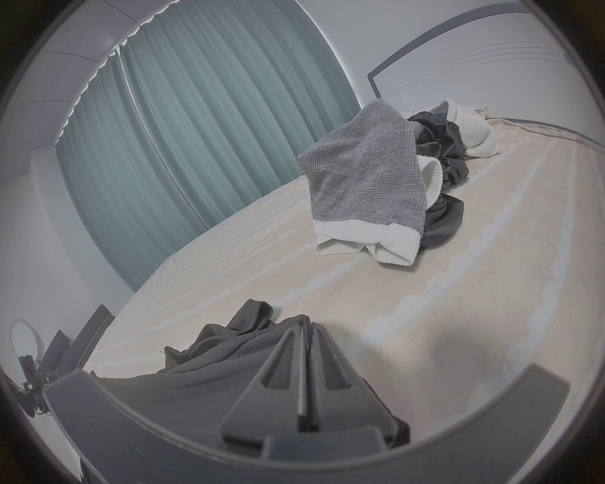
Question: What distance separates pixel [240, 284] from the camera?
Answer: Roughly 235 millimetres

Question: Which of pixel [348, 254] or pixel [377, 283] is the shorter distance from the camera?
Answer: Pixel [377, 283]

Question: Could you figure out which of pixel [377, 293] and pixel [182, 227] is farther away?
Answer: Pixel [182, 227]

